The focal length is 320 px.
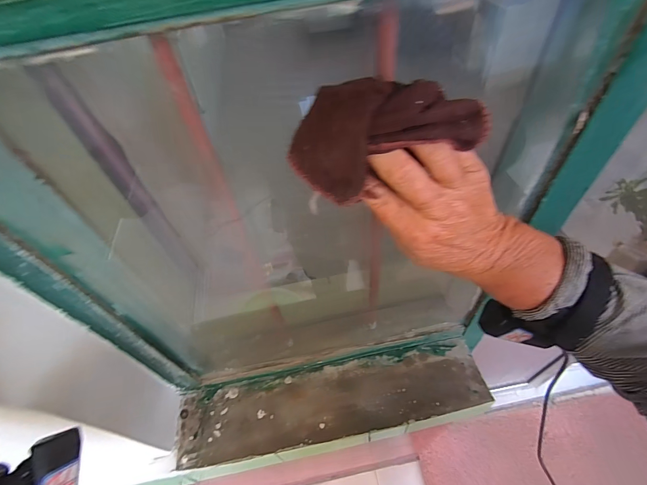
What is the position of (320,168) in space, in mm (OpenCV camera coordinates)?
(-2, -52, 225)

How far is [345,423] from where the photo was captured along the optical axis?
52.2 centimetres

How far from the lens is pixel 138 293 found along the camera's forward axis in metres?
0.42

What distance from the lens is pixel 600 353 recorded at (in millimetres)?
262

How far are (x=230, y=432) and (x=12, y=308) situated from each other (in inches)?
14.80

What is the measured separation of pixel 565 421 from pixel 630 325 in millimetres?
1382

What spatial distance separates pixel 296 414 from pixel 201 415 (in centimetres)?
16.8

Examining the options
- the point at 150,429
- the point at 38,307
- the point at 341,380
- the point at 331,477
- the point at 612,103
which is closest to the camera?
the point at 612,103

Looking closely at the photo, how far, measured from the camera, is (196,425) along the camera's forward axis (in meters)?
0.55

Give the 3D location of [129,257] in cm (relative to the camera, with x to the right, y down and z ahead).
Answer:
(-25.4, 2.0, 42.2)

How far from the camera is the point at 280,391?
0.56 metres

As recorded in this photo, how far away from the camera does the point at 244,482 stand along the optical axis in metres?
1.30

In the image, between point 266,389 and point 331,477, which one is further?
point 331,477

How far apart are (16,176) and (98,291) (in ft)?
0.43

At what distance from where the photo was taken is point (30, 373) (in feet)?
0.99

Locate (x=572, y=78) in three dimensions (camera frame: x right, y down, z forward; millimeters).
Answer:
(202, -133, 257)

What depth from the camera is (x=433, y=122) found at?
0.653 feet

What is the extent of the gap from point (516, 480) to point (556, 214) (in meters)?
1.36

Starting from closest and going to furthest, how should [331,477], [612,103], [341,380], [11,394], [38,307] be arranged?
[612,103] < [11,394] < [38,307] < [341,380] < [331,477]

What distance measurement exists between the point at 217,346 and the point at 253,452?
0.20 m

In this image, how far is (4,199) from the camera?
0.827ft

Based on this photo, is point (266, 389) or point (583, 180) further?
point (266, 389)

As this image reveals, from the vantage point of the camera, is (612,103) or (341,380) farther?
(341,380)
